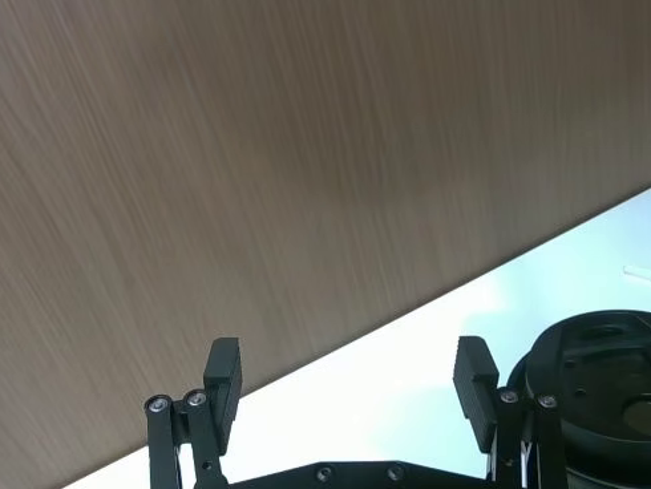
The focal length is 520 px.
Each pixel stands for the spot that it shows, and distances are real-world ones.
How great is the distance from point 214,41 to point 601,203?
413 mm

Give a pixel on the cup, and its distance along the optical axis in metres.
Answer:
[630,409], 0.180 metres

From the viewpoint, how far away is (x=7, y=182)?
30.8 cm

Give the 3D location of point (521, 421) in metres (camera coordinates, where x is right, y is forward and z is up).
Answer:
(0.056, 0.149, -0.051)

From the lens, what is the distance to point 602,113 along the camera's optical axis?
0.49 meters

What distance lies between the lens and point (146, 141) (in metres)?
0.33

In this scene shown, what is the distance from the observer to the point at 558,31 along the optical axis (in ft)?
1.45

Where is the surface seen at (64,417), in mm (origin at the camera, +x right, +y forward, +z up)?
(-183, 364, -121)

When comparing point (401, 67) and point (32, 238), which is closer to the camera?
point (32, 238)

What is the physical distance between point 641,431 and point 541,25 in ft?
1.21

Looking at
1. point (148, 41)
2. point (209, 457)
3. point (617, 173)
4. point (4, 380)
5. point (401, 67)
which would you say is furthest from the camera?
point (617, 173)

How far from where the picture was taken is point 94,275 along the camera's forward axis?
34.4cm

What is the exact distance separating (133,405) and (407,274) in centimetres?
24.1

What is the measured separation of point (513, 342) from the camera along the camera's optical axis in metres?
0.39

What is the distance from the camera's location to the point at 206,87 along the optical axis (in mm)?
339

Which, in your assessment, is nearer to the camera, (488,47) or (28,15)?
(28,15)

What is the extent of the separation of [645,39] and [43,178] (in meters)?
0.53

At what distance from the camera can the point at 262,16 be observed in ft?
1.12
